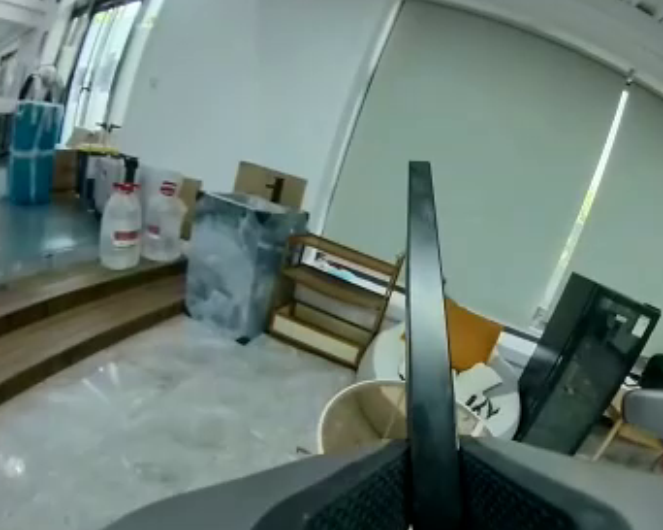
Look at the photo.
Any idea how far the spot at (245, 313) is from the spot at (355, 131)? I need it in m. -> About 1.41 m, straight-line.
Any idea how far the spot at (473, 329) is from the spot at (316, 162)? I need it in m. -> About 1.48 m, straight-line.
Any idea how far the spot at (262, 99) is from the spot at (541, 329)? I need it in m. -> About 2.62 m, straight-line.
How far into the scene is the spot at (473, 329), counting from the camera? I need it in m. -> About 1.56 m.
For this image, determine the depth of the spot at (262, 99). I need it in m. -> 2.05 m, roughly.
